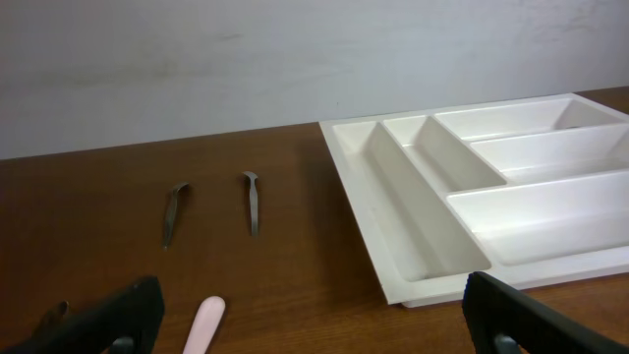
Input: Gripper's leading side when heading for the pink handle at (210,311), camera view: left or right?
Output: Left
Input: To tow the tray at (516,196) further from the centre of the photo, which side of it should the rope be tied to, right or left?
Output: Right
